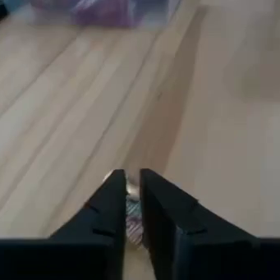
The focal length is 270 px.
> What's the offset between my fingertips and the small gold foil candy at 133,219, per axis of my own frame? Round it.
Right 1 cm; down 4 cm; forward 2 cm.
